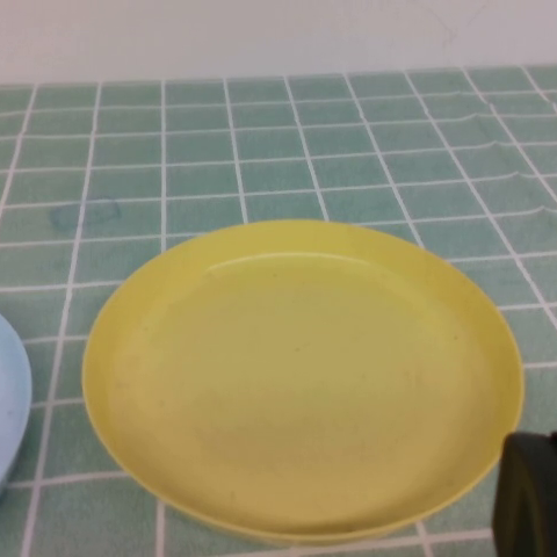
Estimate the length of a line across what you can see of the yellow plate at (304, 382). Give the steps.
Physical size ≈ 18.6 cm
Opposite edges: (82, 382), (522, 382)
Apparent size = 522 - 82 = 440 px
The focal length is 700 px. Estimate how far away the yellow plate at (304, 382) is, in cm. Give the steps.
Depth = focal length · physical size / apparent size = 700 · 18.6 / 440 = 29.6 cm
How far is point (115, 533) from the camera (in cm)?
26.3
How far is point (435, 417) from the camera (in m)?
0.30
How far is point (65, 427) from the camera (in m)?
0.30
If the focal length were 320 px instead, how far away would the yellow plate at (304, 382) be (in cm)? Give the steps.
Depth = focal length · physical size / apparent size = 320 · 18.6 / 440 = 13.5 cm
